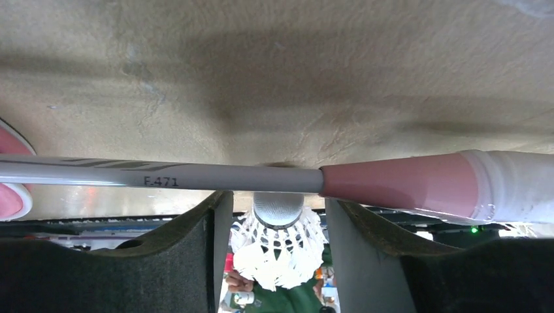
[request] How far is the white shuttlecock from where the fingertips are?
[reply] Roughly 19mm
